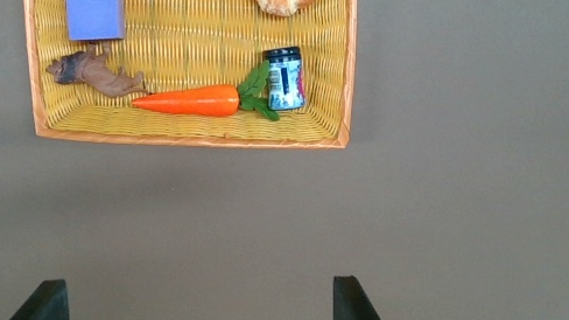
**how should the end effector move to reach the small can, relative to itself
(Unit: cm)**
right by 8.1 centimeters, up by 8.7 centimeters, forward by 41.6 centimeters

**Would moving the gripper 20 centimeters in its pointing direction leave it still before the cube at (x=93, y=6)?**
yes

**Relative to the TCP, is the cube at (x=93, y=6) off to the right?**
no

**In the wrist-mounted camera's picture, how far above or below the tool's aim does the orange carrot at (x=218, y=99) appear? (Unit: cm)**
up by 3.6 centimeters

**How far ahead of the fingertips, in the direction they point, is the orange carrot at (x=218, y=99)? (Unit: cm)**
~42.9 centimeters

